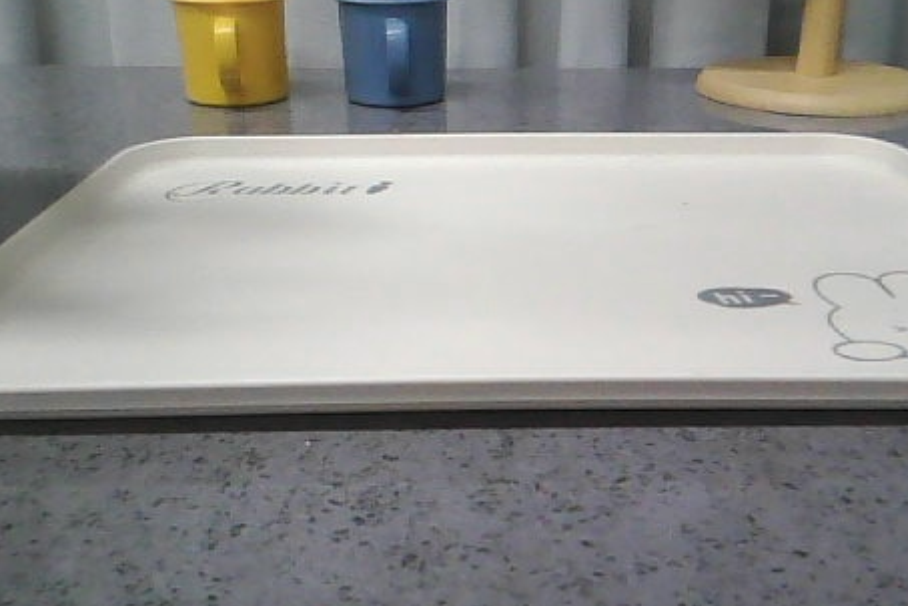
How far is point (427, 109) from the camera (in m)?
0.64
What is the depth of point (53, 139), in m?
0.83
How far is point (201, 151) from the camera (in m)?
0.50
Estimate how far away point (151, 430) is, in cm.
26.7
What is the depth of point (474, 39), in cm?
76.2
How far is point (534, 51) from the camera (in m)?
0.82
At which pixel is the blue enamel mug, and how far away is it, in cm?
(391, 37), 60.4 cm
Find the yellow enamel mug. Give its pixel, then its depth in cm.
(231, 39), 60.0 cm
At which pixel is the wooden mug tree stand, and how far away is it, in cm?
(814, 83), 66.2 cm
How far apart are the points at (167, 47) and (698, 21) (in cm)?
41.3
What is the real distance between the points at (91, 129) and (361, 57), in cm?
36.2
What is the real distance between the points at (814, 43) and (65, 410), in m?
0.55
